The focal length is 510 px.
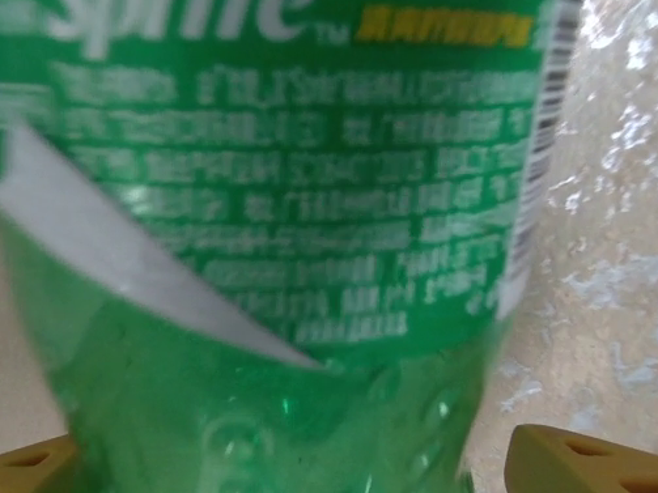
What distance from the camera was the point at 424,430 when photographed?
69 mm

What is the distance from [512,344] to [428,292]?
0.180ft

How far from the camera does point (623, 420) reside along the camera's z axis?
0.387 feet

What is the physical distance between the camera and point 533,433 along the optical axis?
0.086 m

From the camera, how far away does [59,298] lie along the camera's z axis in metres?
0.060

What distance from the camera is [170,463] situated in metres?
0.062

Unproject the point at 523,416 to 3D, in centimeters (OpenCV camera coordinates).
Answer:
(4.4, 3.9, 11.7)

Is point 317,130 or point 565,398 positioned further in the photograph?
point 565,398

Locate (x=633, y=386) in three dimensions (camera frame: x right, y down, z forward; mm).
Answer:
(67, 31, 114)

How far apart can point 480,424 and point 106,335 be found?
0.090 meters

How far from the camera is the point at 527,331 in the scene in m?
0.108

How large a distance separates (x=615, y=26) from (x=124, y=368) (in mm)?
92

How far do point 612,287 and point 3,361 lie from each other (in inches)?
5.08

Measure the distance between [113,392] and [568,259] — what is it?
8.6 centimetres

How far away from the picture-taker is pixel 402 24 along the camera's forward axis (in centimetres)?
5.1

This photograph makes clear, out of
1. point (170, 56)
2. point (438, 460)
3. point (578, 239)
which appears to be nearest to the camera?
point (170, 56)

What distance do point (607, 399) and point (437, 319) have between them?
2.90 inches

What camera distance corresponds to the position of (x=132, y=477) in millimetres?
64

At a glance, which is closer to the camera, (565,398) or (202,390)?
(202,390)

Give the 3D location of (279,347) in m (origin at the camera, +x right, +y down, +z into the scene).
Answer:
(-0.006, 0.012, 0.058)

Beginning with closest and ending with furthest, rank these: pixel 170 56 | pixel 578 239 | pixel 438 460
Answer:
pixel 170 56 → pixel 438 460 → pixel 578 239

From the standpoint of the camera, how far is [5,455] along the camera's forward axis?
78mm

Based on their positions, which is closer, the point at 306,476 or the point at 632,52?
the point at 306,476
